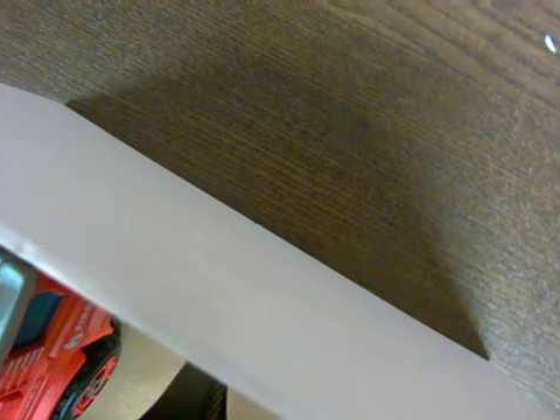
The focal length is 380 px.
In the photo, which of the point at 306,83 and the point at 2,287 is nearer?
the point at 2,287

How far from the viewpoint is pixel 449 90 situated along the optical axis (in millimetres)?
135

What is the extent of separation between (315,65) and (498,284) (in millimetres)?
101

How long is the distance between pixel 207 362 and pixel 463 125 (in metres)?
0.122

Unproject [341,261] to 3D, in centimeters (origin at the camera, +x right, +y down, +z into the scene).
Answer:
(2.2, 1.9, 14.0)

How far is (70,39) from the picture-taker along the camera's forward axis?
13.6 centimetres

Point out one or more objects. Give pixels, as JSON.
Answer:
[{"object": "white wall", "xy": [232, 293]}]

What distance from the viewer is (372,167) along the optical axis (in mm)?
137

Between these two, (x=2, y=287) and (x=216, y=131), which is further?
(x=216, y=131)

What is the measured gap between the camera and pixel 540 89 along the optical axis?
5.28 inches

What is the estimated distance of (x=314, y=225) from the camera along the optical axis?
13.9 cm

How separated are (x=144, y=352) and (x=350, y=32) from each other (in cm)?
14.1

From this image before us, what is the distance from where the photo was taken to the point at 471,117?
5.33 inches

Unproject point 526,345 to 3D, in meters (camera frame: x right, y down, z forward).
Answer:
(0.088, 0.049, 0.141)

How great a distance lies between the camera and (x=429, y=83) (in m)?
0.135

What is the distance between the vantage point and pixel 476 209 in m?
0.138

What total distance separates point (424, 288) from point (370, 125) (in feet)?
0.203
